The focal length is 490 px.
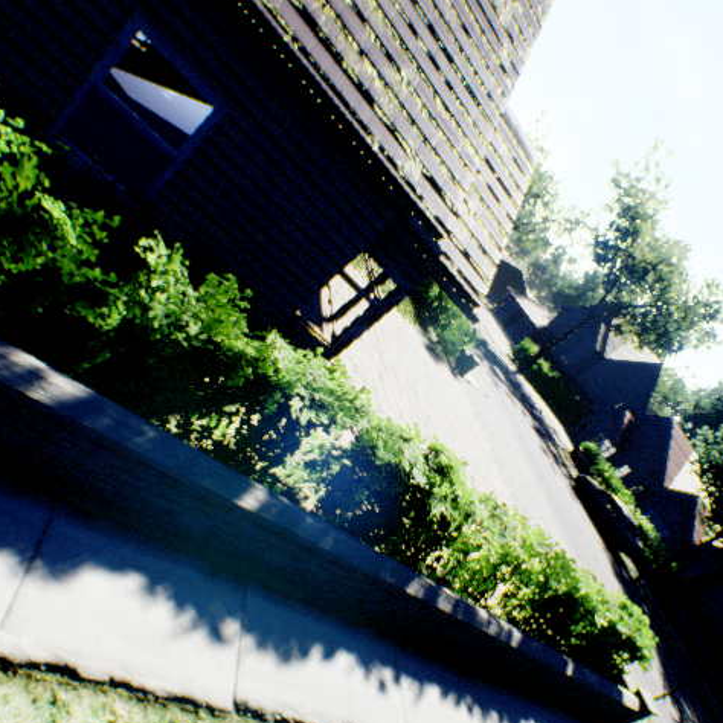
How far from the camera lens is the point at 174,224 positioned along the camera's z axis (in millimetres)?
6124

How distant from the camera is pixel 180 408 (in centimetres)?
450

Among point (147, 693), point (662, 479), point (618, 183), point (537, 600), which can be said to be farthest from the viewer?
point (618, 183)

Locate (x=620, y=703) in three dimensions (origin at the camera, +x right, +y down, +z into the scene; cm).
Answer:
(499, 660, 844)

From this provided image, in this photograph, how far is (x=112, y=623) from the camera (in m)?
3.61

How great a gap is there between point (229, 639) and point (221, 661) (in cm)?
20

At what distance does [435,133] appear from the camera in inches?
248

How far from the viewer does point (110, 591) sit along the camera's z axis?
3.77 m

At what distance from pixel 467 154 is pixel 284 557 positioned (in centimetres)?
552

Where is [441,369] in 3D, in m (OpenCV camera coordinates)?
(3.07, 0.36, 18.13)

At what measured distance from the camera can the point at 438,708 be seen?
553 centimetres

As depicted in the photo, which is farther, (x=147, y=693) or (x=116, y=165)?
(x=116, y=165)

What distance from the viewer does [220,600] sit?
4.39 meters

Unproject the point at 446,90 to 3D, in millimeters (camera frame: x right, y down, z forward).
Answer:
(1128, -3463, 6538)

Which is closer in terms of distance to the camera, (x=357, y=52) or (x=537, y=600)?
(x=357, y=52)

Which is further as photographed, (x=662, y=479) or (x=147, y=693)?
(x=662, y=479)

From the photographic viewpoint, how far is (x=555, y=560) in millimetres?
7332

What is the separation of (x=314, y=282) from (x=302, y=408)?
2.26 meters

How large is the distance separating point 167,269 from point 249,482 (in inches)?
77.5

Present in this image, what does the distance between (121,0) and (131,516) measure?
15.4 feet

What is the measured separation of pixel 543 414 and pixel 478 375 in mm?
16705

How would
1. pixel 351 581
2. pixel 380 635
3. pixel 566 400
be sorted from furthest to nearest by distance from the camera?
pixel 566 400, pixel 380 635, pixel 351 581

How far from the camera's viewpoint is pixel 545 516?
1599cm
